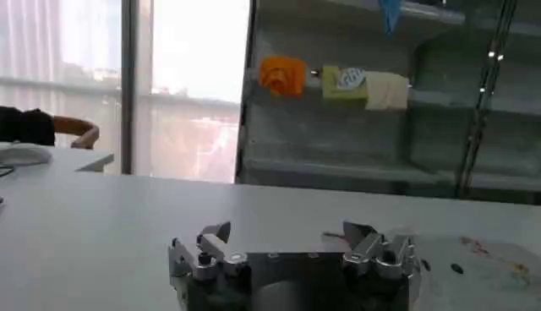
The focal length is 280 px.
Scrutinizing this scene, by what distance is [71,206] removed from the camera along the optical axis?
16.99 inches

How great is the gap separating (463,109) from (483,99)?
9.0 cm

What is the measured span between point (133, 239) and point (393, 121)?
154.7 cm

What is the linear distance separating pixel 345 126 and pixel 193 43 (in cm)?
99.9

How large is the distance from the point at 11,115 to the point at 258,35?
129.7 cm

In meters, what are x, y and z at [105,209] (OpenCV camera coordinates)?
(-0.263, 0.079, 0.438)

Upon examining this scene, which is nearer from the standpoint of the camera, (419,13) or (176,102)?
(419,13)

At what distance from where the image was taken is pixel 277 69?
1.11 m

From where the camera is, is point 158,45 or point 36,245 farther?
point 158,45

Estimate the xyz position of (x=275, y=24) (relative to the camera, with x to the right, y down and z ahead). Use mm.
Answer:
(19, -705, 1453)

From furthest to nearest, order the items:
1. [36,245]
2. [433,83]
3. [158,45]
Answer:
[158,45], [433,83], [36,245]

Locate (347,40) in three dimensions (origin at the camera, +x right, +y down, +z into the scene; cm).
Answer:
(41.0, -64.0, 150.6)

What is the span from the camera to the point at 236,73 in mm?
1651

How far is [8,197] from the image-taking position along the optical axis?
1.446ft

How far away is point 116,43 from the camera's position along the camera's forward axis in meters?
1.62

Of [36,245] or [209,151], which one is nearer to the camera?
[36,245]

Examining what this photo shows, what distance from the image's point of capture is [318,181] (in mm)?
1587

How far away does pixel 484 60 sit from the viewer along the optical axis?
110.4cm

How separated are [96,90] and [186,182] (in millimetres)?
1454

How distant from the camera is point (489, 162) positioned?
5.657 feet

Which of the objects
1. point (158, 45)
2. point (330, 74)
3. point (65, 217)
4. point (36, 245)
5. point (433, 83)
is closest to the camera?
point (36, 245)

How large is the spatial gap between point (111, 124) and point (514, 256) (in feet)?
6.28

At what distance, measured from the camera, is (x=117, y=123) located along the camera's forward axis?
171.5 centimetres
